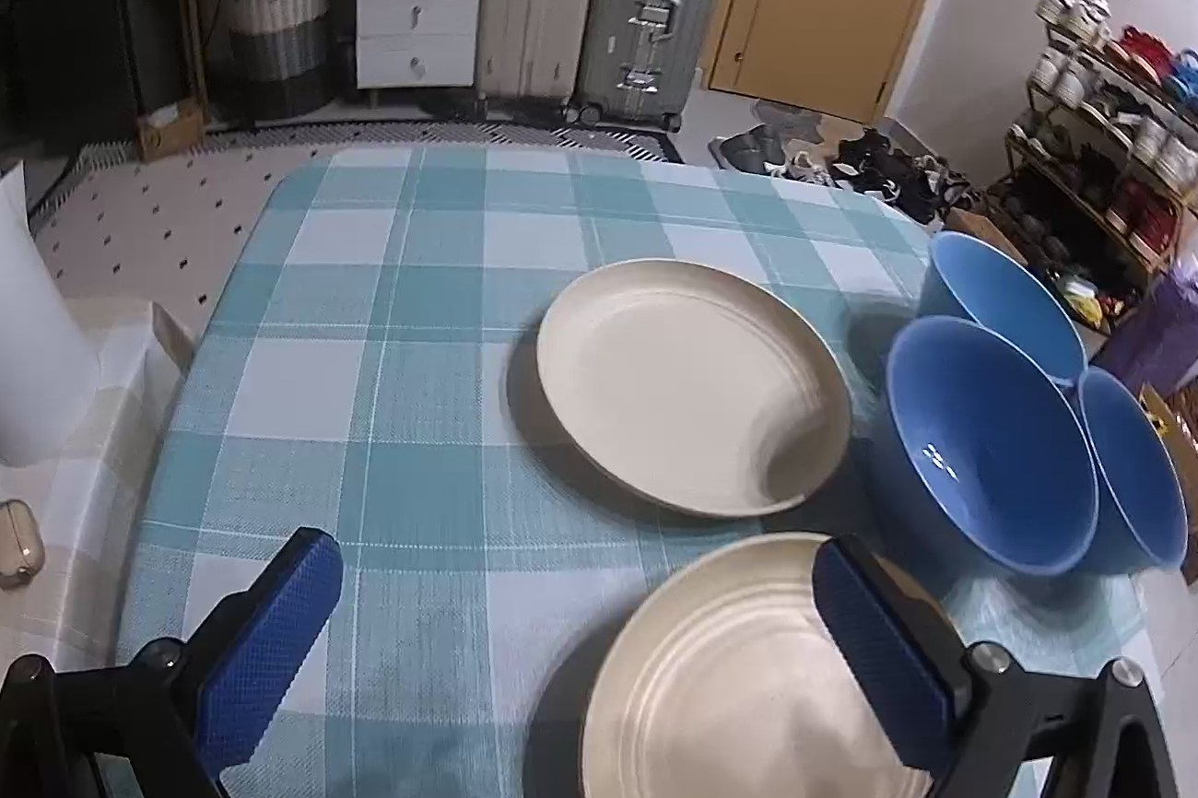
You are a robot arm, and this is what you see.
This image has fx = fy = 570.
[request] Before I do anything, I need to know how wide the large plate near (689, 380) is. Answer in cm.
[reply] 23.4
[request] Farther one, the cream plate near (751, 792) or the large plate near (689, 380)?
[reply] large plate
